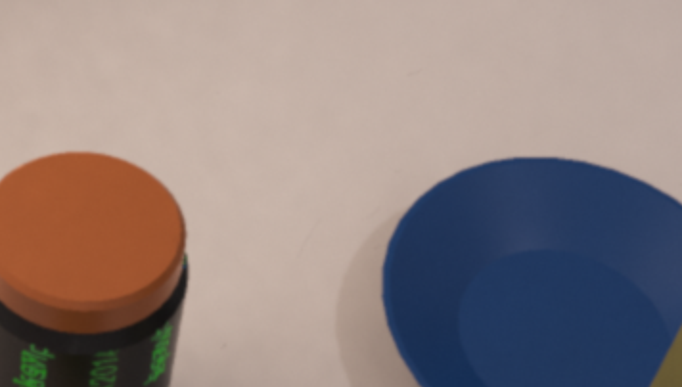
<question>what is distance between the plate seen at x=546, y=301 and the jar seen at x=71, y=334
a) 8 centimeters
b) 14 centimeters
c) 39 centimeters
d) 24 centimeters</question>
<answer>d</answer>
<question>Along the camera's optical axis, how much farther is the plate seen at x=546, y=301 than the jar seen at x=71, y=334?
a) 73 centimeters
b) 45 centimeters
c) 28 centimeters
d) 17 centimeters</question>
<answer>d</answer>
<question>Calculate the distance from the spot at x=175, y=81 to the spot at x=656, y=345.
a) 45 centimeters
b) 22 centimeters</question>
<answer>b</answer>
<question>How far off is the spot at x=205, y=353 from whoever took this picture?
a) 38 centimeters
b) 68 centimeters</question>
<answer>b</answer>
